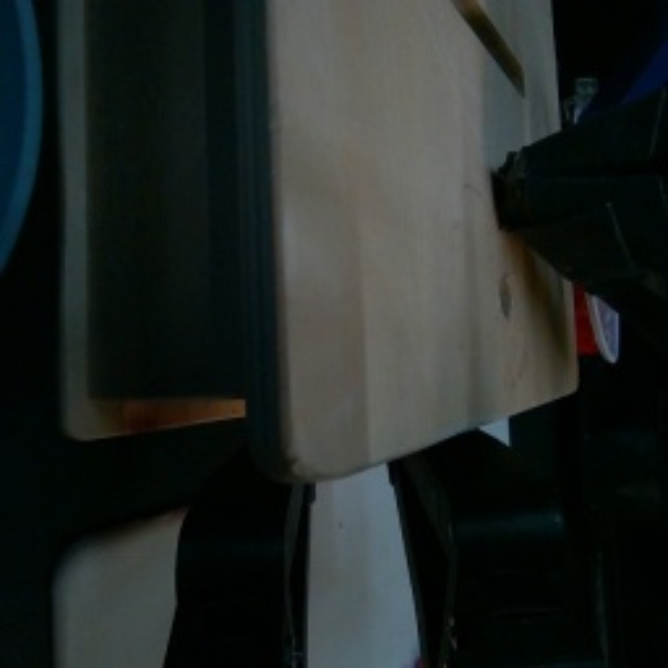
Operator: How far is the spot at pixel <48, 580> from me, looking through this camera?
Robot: I'd estimate 4.4 in.
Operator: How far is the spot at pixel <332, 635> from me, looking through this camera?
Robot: I'd estimate 7.2 in.
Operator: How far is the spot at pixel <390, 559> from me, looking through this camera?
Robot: I'd estimate 8.4 in.
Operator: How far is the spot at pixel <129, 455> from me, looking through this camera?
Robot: I'd estimate 5.0 in.
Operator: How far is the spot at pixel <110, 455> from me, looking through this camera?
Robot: I'd estimate 4.8 in.
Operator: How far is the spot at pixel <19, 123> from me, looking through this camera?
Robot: I'd estimate 2.8 in.
